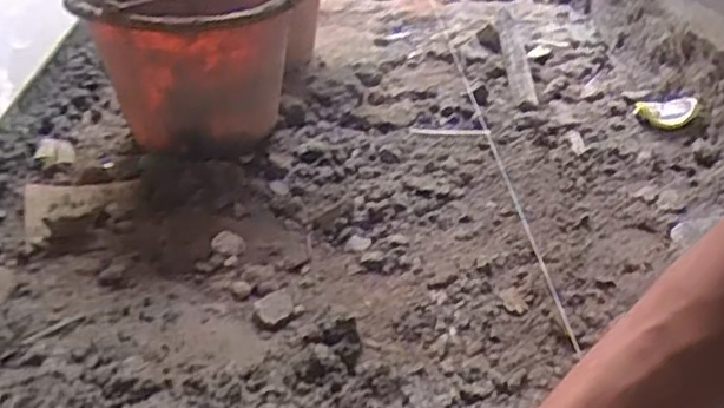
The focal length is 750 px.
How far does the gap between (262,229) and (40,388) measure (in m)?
0.305

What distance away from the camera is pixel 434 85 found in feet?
4.218

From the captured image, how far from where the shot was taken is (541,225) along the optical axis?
2.822ft

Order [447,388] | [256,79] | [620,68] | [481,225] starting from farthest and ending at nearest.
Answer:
1. [620,68]
2. [256,79]
3. [481,225]
4. [447,388]

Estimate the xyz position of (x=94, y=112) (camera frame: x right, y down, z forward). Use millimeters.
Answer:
(-393, -135, 1109)

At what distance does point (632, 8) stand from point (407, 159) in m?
0.640

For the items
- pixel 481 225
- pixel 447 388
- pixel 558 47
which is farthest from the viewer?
pixel 558 47

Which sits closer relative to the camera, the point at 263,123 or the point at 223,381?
the point at 223,381

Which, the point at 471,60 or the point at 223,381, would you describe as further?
the point at 471,60

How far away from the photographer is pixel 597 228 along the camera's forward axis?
87.6cm

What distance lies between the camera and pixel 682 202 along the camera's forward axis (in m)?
0.927

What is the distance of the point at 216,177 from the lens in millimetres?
1051

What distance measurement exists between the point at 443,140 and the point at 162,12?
1.407ft

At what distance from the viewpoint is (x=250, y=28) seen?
0.909 m

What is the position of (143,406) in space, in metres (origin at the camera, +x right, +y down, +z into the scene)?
(-0.170, 0.157, 0.584)

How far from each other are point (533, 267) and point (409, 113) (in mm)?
443

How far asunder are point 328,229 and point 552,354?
29.4 centimetres

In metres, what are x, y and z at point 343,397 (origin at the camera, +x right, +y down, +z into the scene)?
(-0.015, 0.155, 0.600)

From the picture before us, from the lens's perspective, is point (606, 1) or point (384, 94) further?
point (606, 1)

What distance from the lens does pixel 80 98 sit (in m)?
1.135

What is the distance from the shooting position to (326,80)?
123.1cm

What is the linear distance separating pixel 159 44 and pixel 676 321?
65.6cm

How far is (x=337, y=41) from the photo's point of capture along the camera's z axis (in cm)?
145.6
